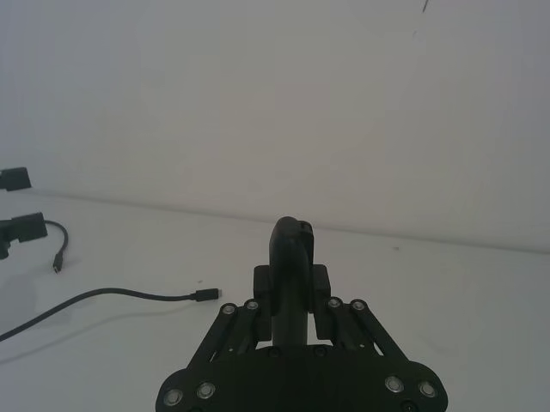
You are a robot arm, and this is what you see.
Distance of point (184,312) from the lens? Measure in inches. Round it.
approximately 17 in
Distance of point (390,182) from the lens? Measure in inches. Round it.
approximately 22 in
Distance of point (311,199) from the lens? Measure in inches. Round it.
approximately 23 in
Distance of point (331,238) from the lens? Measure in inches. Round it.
approximately 22 in
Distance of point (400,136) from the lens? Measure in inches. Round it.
approximately 20 in
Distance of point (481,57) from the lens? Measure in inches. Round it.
approximately 18 in
